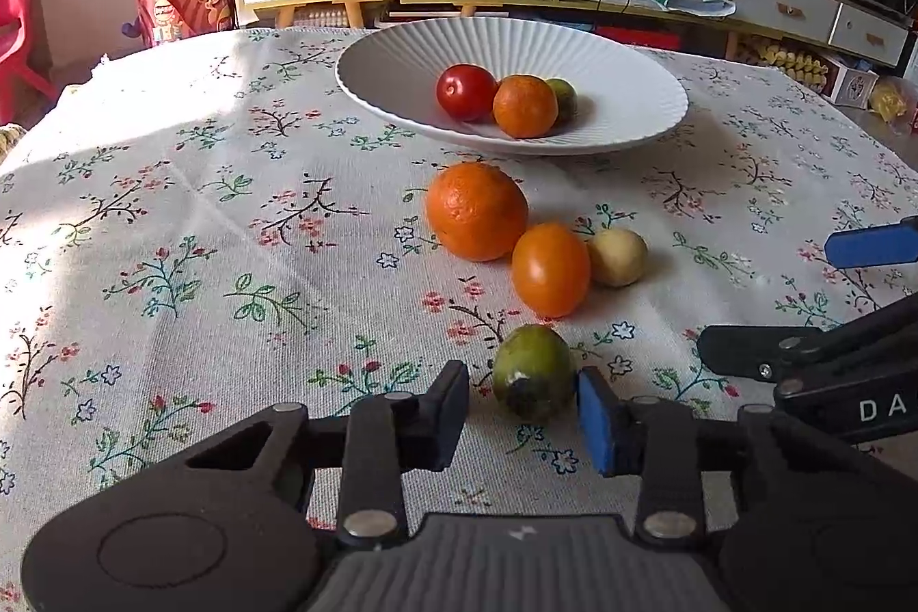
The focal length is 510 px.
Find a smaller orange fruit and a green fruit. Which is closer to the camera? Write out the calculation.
Smaller orange fruit: at (523, 107), depth ≈ 26.9 cm
Green fruit: at (531, 372), depth ≈ 15.1 cm
Comparison: 15.1 < 26.9
Closer: green fruit
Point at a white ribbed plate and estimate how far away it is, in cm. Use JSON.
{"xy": [630, 100], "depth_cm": 30.6}
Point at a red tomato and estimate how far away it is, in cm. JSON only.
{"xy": [467, 88], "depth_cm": 28.1}
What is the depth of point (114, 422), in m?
0.126
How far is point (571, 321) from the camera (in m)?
0.196
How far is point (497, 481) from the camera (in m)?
0.142
